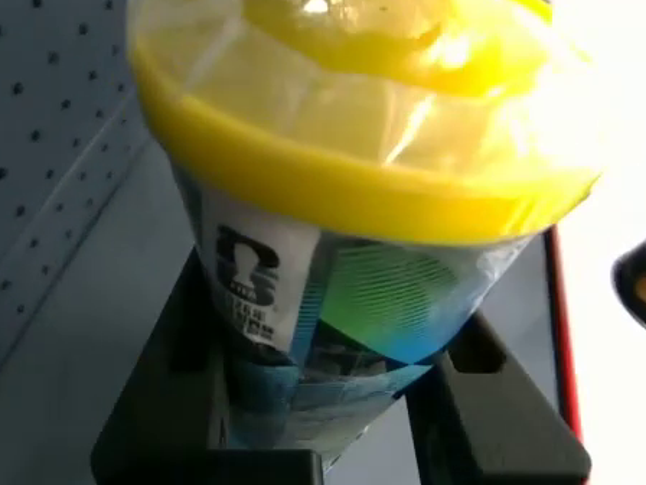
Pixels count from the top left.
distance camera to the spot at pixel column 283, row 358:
7.2 cm.
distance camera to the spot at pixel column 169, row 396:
7.1 cm.
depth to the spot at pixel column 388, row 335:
6.7 cm.
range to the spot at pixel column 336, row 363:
7.2 cm.
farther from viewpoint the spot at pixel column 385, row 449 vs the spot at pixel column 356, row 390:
The spot at pixel column 385, row 449.
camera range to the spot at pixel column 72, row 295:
25.0 cm.
